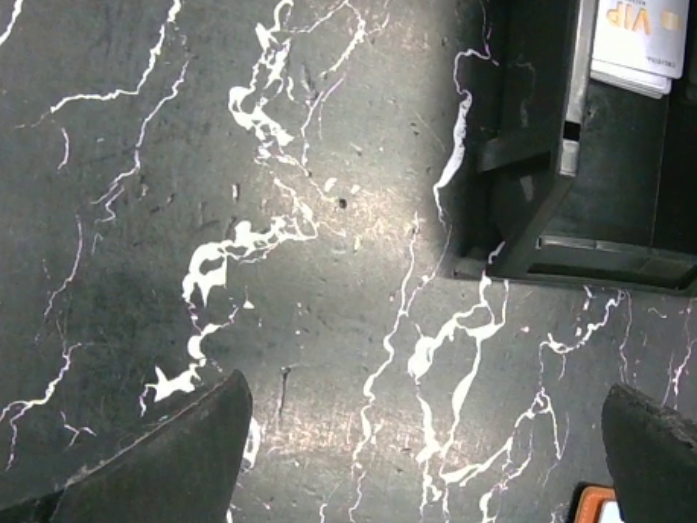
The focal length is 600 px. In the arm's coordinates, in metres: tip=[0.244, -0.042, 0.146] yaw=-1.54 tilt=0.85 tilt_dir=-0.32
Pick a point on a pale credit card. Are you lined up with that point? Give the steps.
Pale credit card: pixel (642, 11)
Where the gripper would land if it went straight down: (323, 333)
Offset right in the image ≈ 0.160 m
Offset up in the image ≈ 0.159 m
Image right, in the arm's axes = (cos(yaw), sin(yaw)) = (cos(-1.54), sin(-1.54)) = (0.031, -1.000)
Image up, in the arm's axes = (-sin(yaw), cos(yaw)) = (1.000, 0.031)
Move = offset right · image right + offset up · image up = 0.160 · (0.031, -1.000) + 0.159 · (1.000, 0.031) = (0.164, -0.155) m
New position = tip + move = (0.244, -0.042) + (0.164, -0.155) = (0.408, -0.197) m
Length of the move = √(0.164² + (-0.155)²) = 0.226 m
Lined up (within 0.02 m)? 0.226 ≥ 0.02, so no
